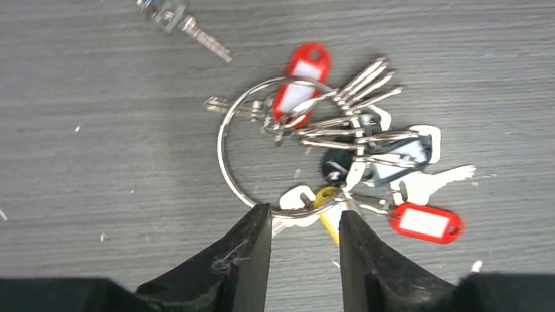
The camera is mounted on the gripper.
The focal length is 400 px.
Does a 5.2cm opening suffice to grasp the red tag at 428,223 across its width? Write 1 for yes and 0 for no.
1

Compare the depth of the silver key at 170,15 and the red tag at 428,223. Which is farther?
The red tag

